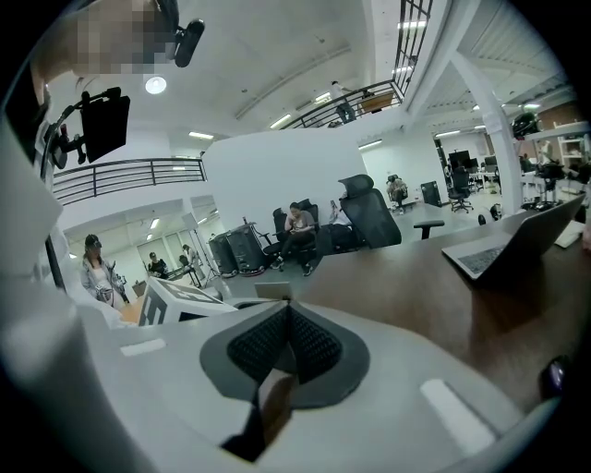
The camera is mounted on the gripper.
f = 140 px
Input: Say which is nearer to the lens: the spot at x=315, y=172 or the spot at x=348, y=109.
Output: spot at x=315, y=172
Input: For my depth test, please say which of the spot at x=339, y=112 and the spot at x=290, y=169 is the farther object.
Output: spot at x=339, y=112
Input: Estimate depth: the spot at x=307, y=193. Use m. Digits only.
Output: 2.54
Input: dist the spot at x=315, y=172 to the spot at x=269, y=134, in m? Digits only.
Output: 1.35
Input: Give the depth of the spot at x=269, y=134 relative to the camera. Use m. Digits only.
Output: 2.57
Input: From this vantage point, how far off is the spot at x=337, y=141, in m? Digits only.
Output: 2.11
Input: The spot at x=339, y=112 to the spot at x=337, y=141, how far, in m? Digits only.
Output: 2.28
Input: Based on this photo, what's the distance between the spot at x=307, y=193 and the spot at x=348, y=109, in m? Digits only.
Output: 3.09
